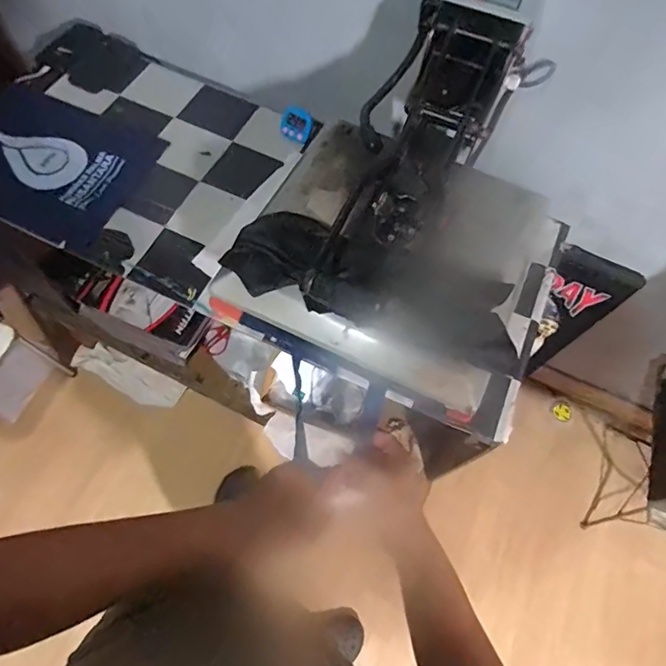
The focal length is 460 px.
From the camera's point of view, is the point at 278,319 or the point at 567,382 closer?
the point at 278,319

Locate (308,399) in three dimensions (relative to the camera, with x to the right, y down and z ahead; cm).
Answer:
(-6.4, 17.5, 120.6)

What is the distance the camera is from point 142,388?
152.6cm

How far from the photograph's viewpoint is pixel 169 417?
154.6cm

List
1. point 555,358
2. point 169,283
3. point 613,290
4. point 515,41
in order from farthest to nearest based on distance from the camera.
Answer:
point 555,358 → point 613,290 → point 169,283 → point 515,41

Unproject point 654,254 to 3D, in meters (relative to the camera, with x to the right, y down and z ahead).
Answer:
(0.728, -0.177, 1.039)

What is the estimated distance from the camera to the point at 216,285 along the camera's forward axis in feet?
2.013

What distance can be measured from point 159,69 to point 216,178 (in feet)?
1.342

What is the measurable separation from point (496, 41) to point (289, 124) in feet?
1.535

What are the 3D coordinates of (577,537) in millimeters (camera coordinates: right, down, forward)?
(791, 661, 1483)

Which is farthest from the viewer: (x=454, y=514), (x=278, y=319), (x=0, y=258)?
(x=454, y=514)

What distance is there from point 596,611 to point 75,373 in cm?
180.9

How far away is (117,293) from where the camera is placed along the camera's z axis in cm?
122.2

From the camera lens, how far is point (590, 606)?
4.609 ft

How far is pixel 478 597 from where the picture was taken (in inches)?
55.98

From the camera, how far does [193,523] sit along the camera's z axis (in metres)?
0.480

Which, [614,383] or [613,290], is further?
[614,383]

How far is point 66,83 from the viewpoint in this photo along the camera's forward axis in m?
1.073

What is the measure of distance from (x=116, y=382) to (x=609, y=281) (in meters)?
1.476

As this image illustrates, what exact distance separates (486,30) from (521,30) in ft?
0.159

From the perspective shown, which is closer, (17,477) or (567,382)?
(17,477)

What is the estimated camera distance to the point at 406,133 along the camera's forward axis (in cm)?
64.6

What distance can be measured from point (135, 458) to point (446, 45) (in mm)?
1460
